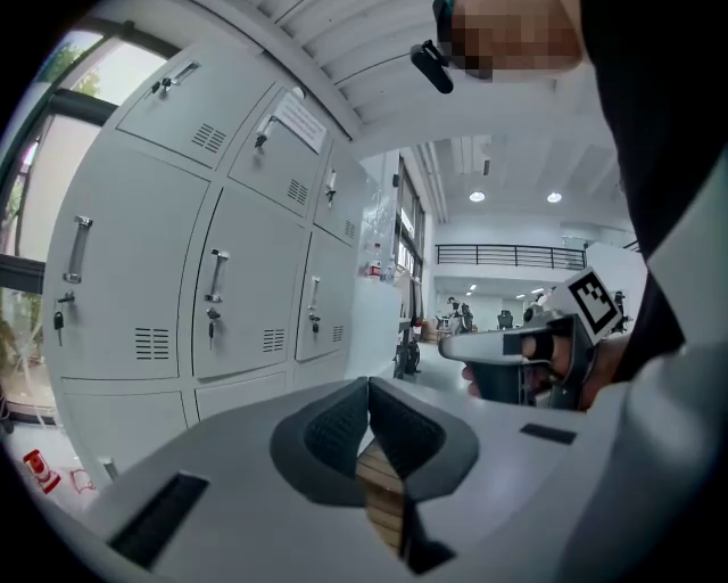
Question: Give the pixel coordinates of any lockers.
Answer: (217, 297)

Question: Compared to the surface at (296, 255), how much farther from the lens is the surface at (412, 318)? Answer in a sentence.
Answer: The extra depth of the surface at (412, 318) over the surface at (296, 255) is 182.4 centimetres.

